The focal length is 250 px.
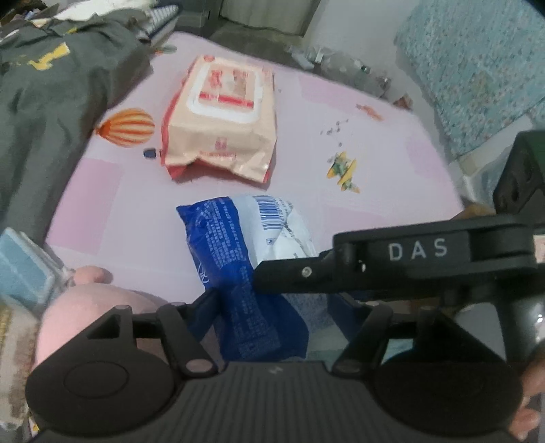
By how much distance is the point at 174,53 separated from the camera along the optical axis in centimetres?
31.7

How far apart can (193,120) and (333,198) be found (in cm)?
17.6

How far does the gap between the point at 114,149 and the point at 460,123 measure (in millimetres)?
1376

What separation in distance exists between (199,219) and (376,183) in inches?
10.18

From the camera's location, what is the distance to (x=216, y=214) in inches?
6.42

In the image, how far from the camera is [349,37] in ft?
4.748

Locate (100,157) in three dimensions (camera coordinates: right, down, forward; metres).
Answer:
(-0.178, -0.076, 0.210)

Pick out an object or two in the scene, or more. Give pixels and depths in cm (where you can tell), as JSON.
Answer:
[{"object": "pink sheet", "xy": [358, 119], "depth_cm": 39.2}, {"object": "grey garment", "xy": [51, 85]}, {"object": "teal rug", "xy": [477, 61]}, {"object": "pink plush", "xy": [85, 307], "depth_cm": 10.8}, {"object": "folded light blue cloth", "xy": [24, 266]}]

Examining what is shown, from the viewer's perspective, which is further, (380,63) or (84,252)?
(380,63)

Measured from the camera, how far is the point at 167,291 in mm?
189

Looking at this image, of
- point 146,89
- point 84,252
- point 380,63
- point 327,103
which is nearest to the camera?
point 84,252

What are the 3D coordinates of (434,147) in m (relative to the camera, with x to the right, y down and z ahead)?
(0.358, -0.188, 0.461)

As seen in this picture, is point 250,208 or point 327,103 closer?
point 250,208

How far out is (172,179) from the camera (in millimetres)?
234

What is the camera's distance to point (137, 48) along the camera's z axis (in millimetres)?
232

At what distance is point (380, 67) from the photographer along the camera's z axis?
155.1 centimetres

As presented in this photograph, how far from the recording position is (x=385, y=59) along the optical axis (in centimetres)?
152.1

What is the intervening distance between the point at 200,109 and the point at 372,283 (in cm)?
22.0
